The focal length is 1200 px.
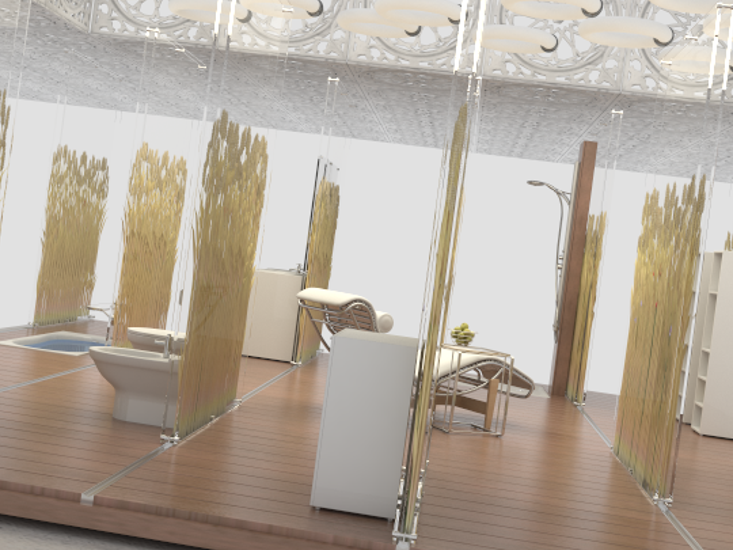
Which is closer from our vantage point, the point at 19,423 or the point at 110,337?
the point at 19,423

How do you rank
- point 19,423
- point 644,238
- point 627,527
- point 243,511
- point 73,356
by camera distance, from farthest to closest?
point 73,356, point 644,238, point 19,423, point 627,527, point 243,511

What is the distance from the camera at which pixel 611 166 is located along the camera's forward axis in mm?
10752

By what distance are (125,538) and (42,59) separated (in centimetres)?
969

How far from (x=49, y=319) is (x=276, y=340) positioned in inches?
87.9

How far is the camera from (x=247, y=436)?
21.8 ft

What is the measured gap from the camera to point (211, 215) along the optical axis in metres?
6.11

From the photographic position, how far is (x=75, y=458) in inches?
212

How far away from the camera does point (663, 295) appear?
681 cm

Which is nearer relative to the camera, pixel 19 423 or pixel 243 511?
pixel 243 511

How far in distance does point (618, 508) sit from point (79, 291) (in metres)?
7.44

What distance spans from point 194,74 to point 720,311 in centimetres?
486

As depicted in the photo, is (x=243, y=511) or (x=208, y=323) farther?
(x=208, y=323)

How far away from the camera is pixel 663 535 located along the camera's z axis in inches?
218

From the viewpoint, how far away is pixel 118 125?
12715mm

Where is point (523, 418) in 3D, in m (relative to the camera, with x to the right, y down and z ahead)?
(1.18, 1.08, 9.22)

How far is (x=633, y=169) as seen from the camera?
17599 millimetres

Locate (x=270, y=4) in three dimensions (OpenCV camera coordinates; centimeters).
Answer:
(-56, -158, 697)

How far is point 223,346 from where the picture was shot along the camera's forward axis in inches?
273

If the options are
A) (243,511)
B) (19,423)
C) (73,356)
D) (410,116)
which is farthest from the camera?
(410,116)

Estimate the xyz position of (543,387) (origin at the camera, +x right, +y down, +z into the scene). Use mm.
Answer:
(1741, 1109, 12052)

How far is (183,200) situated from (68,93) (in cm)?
152

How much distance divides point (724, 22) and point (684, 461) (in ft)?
10.1
